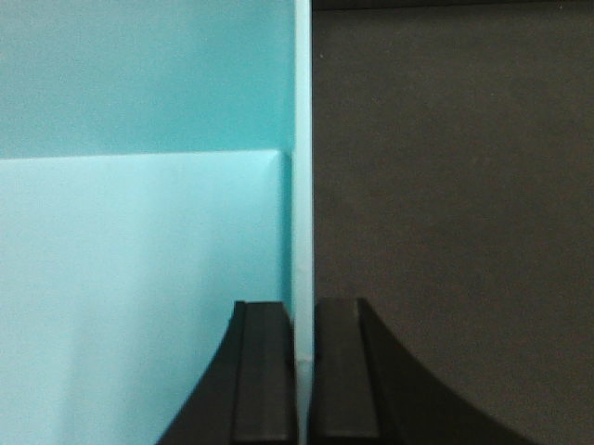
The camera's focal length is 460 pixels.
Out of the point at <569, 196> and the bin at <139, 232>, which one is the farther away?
the point at <569, 196>
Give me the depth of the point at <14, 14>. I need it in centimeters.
20.4 cm
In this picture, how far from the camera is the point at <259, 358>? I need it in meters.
0.094 m
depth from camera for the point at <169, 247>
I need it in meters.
0.221 m
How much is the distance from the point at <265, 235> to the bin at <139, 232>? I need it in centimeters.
6.1 cm
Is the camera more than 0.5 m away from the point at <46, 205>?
no
